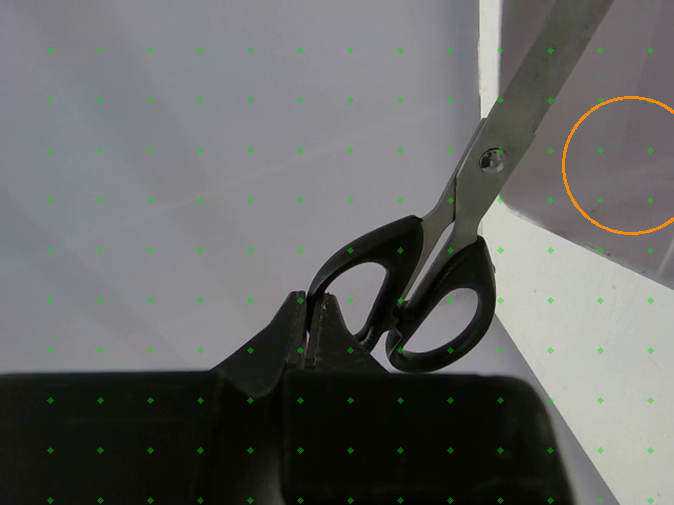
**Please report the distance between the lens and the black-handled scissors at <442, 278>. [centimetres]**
Roughly 13 centimeters.

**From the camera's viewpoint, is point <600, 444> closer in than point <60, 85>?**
No

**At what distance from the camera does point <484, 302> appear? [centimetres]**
Approximately 14 centimeters.

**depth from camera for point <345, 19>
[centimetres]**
Somewhere near 38 centimeters.

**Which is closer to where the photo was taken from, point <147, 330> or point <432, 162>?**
Pretty sure it's point <432, 162>.

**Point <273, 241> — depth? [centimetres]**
Depth: 54 centimeters.

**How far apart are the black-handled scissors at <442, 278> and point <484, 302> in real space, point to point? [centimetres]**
Approximately 2 centimeters.

